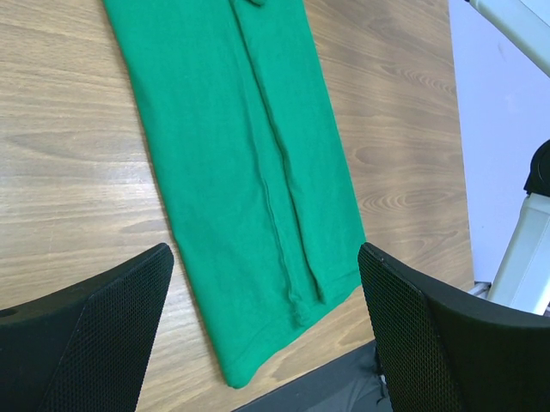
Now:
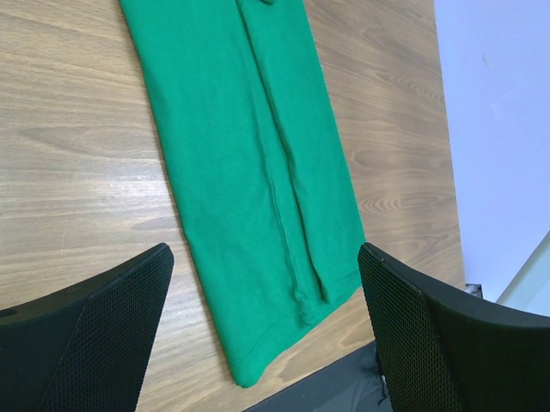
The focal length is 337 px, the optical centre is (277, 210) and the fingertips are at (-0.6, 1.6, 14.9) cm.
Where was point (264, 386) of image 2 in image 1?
[256, 386]
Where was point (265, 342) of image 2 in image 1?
[258, 343]
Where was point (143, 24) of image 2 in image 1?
[128, 25]
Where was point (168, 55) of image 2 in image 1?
[156, 56]
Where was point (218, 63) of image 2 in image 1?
[209, 63]
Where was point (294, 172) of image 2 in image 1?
[289, 171]
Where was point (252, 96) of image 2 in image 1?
[245, 96]
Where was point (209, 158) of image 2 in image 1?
[199, 161]
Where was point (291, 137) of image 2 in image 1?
[287, 136]
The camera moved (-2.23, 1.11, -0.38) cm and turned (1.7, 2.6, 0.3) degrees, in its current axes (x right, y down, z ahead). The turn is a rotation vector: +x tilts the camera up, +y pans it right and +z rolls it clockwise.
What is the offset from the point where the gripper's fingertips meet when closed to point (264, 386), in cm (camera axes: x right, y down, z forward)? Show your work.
Match in image 1: (256, 386)
Lens distortion: small
Corrected for the turn = (256, 386) rotated by (-1.7, -2.6, -0.3) degrees = (241, 400)
Shift in x = 241 - 264 = -23 px
Pixels from centre = 241 - 277 = -36 px
Depth = (focal length × move right - pixels from centre × move ahead) / shift = (337 × (-2.23) - (-36) × (-0.38)) / (-23) = (-751.51 - 13.68) / (-23) = -765.19 / (-23) = 33.3 cm
Right of the camera = (x - centre x) × depth / focal length = (264 - 277) × 33.3 / 337 = -1.3 cm
Down from the camera = (y - centre y) × depth / focal length = (386 - 210) × 33.3 / 337 = 17.4 cm
From the fingertips = (right, down, depth) - fingertips = (-1.3, 17.4, 33.3) - (-0.6, 1.6, 14.9) = (-0.7, 15.8, 18.4) cm
Would closing now pinch that exact spot? no
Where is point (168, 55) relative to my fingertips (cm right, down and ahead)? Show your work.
Match in image 1: (156, 56)
Lens distortion: small
Corrected for the turn = (156, 56) rotated by (-1.7, -2.6, -0.3) degrees = (139, 66)
Shift in x = 139 - 168 = -29 px
Pixels from centre = 139 - 277 = -138 px
Depth = (focal length × move right - pixels from centre × move ahead) / shift = (337 × (-2.23) - (-138) × (-0.38)) / (-29) = (-751.51 - 52.44) / (-29) = -803.95 / (-29) = 27.7 cm
Right of the camera ≈ -9.0 cm
Down from the camera ≈ -12.9 cm
From the fingertips = (right, down, depth) - fingertips = (-9.0, -12.9, 27.7) - (-0.6, 1.6, 14.9) = (-8.4, -14.5, 12.8) cm
Would closing now pinch that exact spot? no
